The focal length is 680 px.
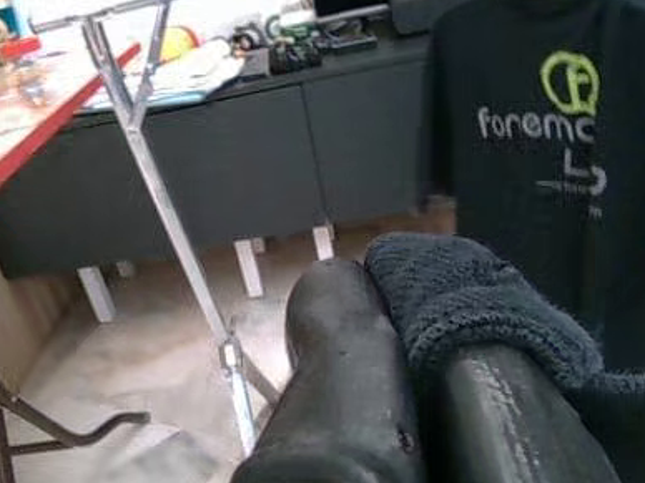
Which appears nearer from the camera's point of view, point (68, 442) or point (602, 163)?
point (602, 163)

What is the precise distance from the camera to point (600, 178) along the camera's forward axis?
2.529ft

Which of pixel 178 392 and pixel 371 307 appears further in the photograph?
pixel 178 392

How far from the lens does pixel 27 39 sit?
150.6cm

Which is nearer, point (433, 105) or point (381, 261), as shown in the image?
point (381, 261)

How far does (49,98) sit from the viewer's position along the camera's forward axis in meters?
0.80

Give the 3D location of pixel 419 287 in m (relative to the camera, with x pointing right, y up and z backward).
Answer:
(0.012, -0.006, -0.083)

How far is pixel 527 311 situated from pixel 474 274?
0.01 meters

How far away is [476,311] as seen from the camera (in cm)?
7.4

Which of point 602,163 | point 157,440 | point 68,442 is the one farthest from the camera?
point 157,440

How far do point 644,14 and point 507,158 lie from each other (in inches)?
8.88

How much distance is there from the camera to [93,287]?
5.357 feet

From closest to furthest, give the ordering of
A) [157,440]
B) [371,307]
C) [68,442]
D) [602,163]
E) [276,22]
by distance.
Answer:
1. [371,307]
2. [602,163]
3. [68,442]
4. [157,440]
5. [276,22]

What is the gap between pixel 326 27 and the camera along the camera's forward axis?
1546 mm

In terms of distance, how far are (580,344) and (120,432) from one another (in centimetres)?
135.5

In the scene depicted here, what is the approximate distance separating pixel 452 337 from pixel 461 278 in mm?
12

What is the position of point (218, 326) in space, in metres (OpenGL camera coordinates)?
(-0.150, -0.121, -0.952)

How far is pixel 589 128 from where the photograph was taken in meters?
0.76

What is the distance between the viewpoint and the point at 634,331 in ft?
2.75

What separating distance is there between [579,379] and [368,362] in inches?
0.91

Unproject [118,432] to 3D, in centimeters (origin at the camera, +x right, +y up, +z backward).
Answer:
(-40.7, -38.1, -130.6)

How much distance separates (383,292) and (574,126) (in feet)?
2.46

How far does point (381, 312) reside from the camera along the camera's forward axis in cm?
8.0
